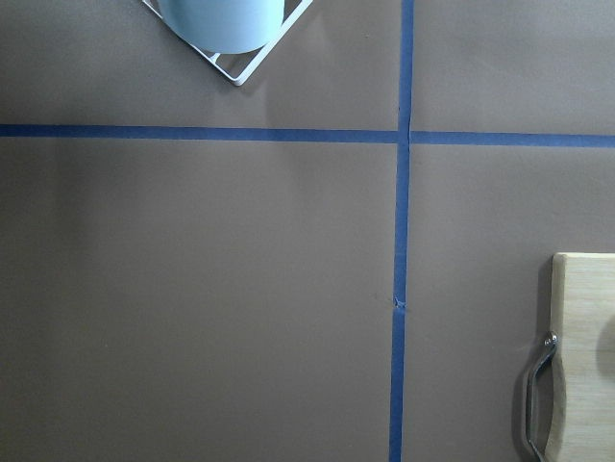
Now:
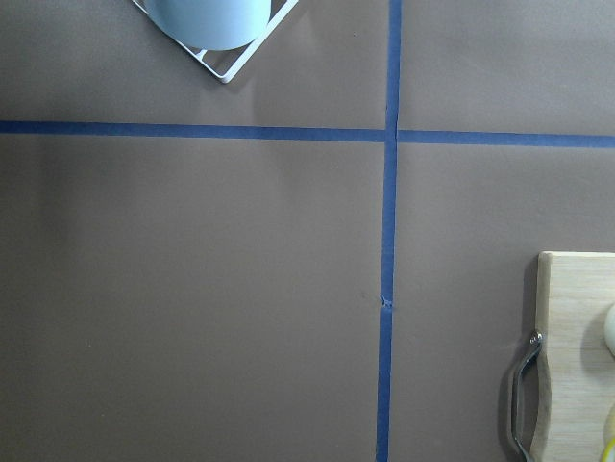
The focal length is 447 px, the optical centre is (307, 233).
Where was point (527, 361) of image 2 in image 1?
[541, 363]
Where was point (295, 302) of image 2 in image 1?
[308, 303]
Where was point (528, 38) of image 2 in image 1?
[542, 37]
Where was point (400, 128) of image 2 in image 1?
[412, 129]
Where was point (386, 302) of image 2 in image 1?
[399, 303]
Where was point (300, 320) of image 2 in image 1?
[313, 320]
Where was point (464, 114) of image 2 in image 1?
[477, 114]
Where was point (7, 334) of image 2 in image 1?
[25, 334]
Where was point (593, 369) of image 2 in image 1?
[608, 371]
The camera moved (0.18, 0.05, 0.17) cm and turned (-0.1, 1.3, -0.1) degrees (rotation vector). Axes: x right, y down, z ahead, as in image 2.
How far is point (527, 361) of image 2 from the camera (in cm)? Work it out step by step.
In image 1: (541, 363)
Lens distortion: small
Corrected for the turn = (541, 363) rotated by (0.1, -1.3, 0.1) degrees = (528, 361)
Shift in x = 528 - 527 = 1 px, too small to triangulate
Depth ≈ 34.9 cm
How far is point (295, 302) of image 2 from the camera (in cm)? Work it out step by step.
In image 1: (308, 303)
Lens distortion: small
Corrected for the turn = (308, 303) rotated by (0.1, -1.3, 0.1) degrees = (298, 302)
Shift in x = 298 - 295 = 3 px, too small to triangulate
Depth ≈ 35.4 cm
